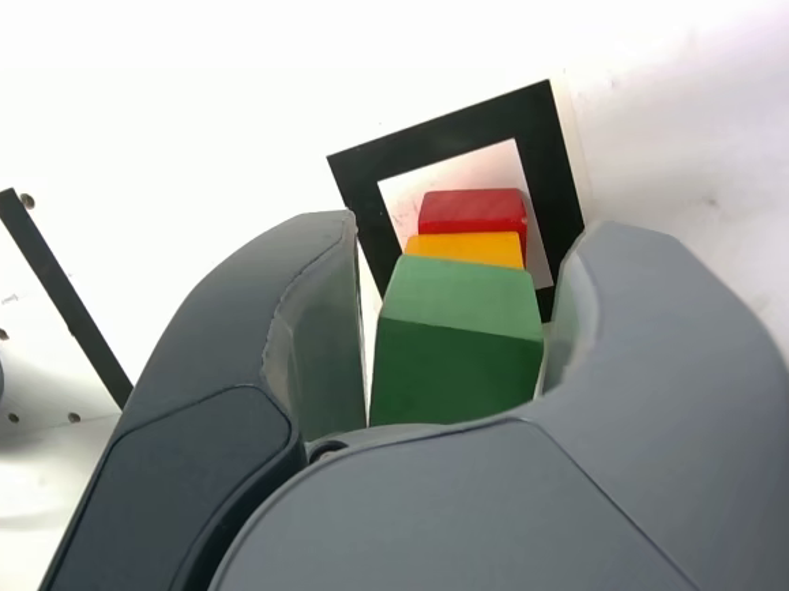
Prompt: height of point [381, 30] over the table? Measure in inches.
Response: It's 0.0 in up.

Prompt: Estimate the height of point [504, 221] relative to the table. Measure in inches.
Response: It's 1.6 in up.

